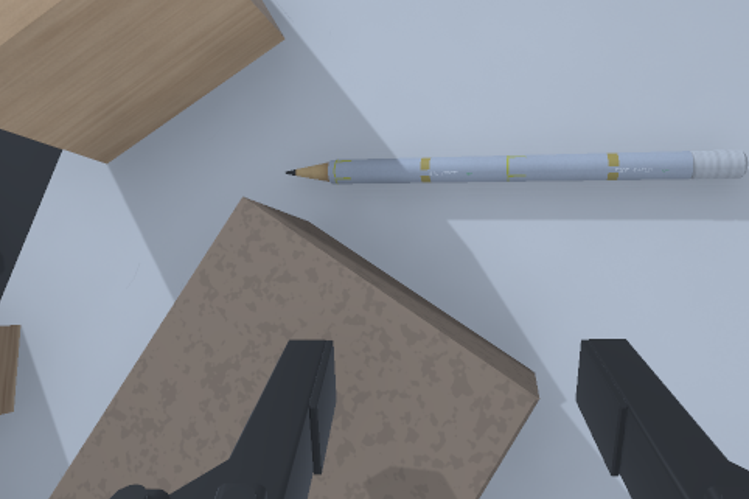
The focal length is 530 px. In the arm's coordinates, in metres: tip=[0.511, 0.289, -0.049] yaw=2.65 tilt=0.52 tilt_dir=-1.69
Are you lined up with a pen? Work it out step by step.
Pen: pixel (533, 168)
Where the gripper would land: (458, 367)
Error right in the picture: about 0.021 m
Error up in the picture: about 0.057 m
Picture right, in the arm's axes = (cos(yaw), sin(yaw)) = (cos(2.65), sin(2.65)) = (-0.882, 0.472)
Picture up, in the arm's axes = (-sin(yaw), cos(yaw)) = (-0.472, -0.882)
Move = error right * picture right + error up * picture up = 0.021 * (-0.882, 0.472) + 0.057 * (-0.472, -0.882) = (-0.045, -0.040) m
Goal = tip + move = (0.511, 0.289) + (-0.045, -0.040) = (0.466, 0.249) m
Distance to move = sqrt((-0.045)^2 + (-0.040)^2) = 0.060 m
Lined up (within 0.02 m)? 0.060 >= 0.02, so no
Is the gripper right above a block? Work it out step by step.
Block: pixel (81, 3)
Where the gripper would land: (458, 367)
Error right in the picture: about -0.101 m
Error up in the picture: about 0.098 m
Picture right, in the arm's axes = (cos(yaw), sin(yaw)) = (cos(2.65), sin(2.65)) = (-0.882, 0.472)
Picture up, in the arm's axes = (-sin(yaw), cos(yaw)) = (-0.472, -0.882)
Move = error right * picture right + error up * picture up = -0.101 * (-0.882, 0.472) + 0.098 * (-0.472, -0.882) = (0.043, -0.134) m
Goal = tip + move = (0.511, 0.289) + (0.043, -0.134) = (0.554, 0.155) m
Distance to move = sqrt(0.043^2 + (-0.134)^2) = 0.141 m
Lined up (within 0.02 m)? 0.141 >= 0.02, so no
